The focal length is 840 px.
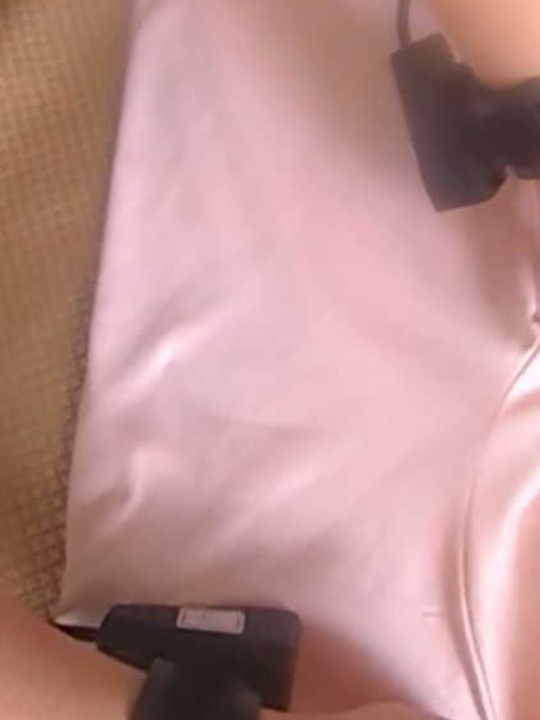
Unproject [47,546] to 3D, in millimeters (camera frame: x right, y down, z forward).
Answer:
(-92, 74, 376)

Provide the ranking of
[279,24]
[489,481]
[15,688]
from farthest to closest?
[279,24]
[489,481]
[15,688]

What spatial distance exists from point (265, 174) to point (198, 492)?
141 millimetres

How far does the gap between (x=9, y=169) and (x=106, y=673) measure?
24.5 centimetres

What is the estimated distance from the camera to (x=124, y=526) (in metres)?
0.36

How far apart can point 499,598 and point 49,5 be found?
1.154ft

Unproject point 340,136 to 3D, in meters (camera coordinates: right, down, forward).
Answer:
(0.033, -0.104, 0.382)

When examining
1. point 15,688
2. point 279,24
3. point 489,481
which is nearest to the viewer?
point 15,688

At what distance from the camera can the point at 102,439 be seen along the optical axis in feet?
1.21

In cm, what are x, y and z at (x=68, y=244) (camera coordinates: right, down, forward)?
(-9.5, -5.5, 40.1)

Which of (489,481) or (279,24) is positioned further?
(279,24)

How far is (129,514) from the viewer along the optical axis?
36.1 cm

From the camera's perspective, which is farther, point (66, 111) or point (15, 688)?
point (66, 111)

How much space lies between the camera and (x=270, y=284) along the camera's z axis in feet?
1.22

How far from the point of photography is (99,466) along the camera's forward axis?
366 mm

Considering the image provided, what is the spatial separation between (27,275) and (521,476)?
237 mm

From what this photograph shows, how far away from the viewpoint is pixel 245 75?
0.39 m

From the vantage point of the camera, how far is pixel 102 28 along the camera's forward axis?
0.41 m

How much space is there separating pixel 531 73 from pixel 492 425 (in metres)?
0.15

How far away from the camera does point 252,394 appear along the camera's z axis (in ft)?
1.23

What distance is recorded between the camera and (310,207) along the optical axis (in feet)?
1.23

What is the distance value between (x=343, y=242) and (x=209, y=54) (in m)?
0.12

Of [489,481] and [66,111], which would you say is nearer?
[489,481]
